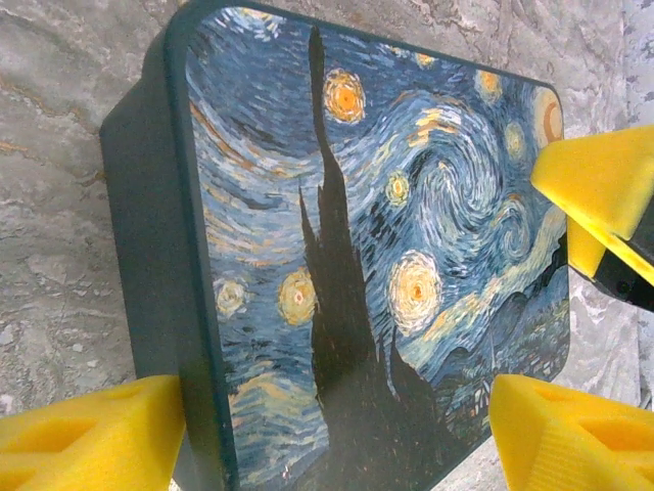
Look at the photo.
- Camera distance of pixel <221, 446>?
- 7.7 centimetres
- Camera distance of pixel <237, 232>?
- 7.9 centimetres
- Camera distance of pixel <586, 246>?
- 17.7 centimetres
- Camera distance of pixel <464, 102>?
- 12.8 centimetres
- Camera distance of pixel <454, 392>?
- 12.7 centimetres
